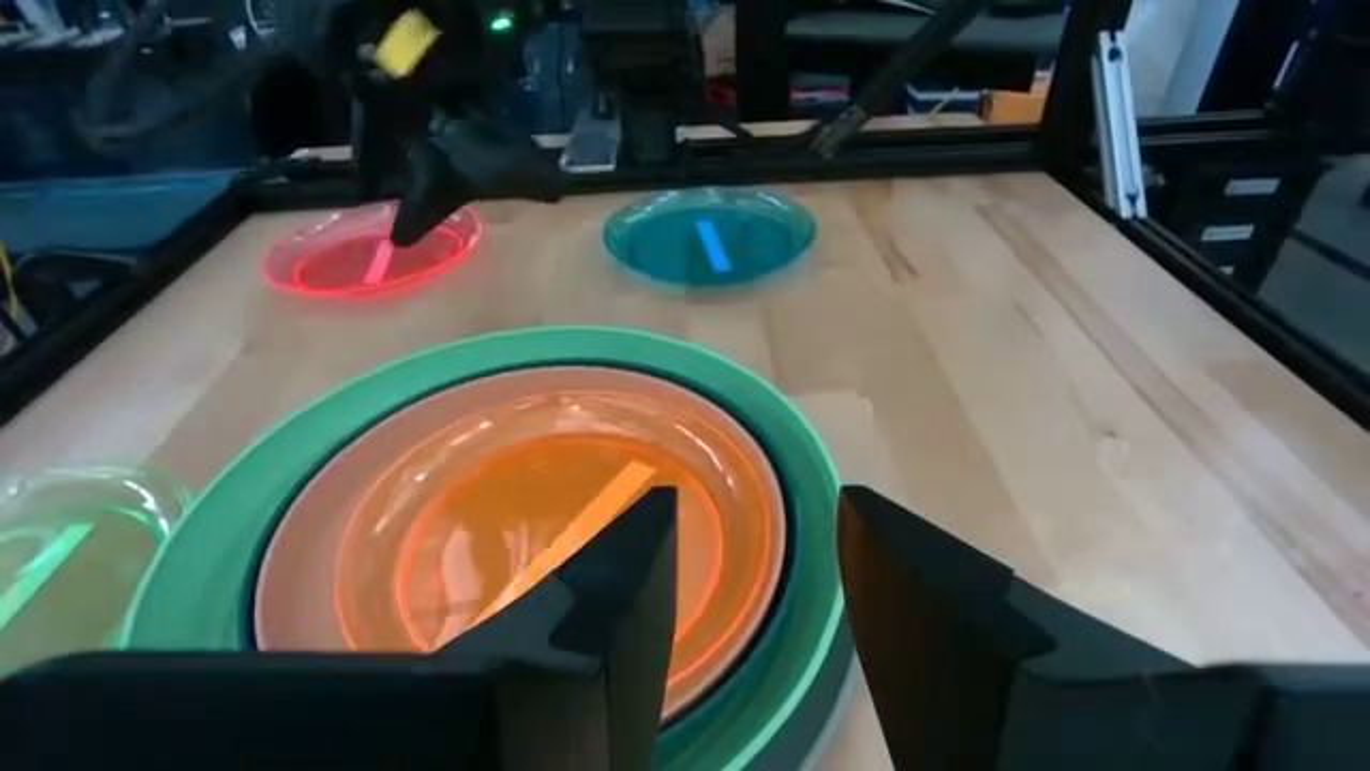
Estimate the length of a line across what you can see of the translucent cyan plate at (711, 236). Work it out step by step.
Physical size ≈ 15.2 cm
Edges: (604, 237), (814, 237)
Apparent size = 814 − 604 = 210 px
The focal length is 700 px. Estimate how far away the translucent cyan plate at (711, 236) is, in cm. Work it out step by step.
Distance from the camera = focal length × physical size ÷ apparent size = 700 × 15.2 ÷ 210 = 50.7 cm
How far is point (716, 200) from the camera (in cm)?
55.6
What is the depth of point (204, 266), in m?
0.516
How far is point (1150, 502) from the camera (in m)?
0.297
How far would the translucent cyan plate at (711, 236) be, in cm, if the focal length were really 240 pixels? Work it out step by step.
Distance from the camera = focal length × physical size ÷ apparent size = 240 × 15.2 ÷ 210 = 17.4 cm
